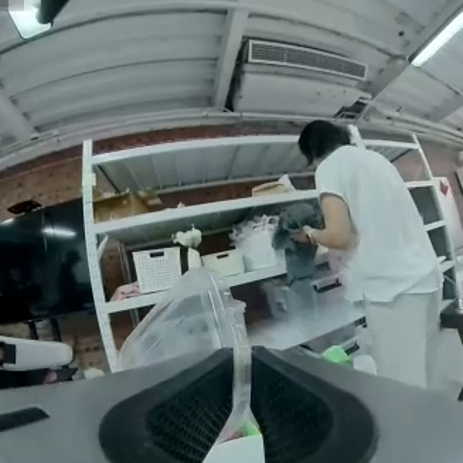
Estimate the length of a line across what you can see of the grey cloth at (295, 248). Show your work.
Real size ≈ 43.3 cm
Edges: (289, 284), (303, 203)
Apparent size = √((303 − 289)² + (284 − 203)²) = 82 px
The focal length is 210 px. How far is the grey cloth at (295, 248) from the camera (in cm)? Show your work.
Depth = focal length × real size ÷ apparent size = 210 × 43.3 ÷ 82 = 110.9 cm
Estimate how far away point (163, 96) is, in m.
1.871
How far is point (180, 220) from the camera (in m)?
1.200
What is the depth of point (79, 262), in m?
1.101
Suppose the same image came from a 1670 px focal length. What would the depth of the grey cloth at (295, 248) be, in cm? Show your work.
Depth = focal length × real size ÷ apparent size = 1670 × 43.3 ÷ 82 = 881.8 cm
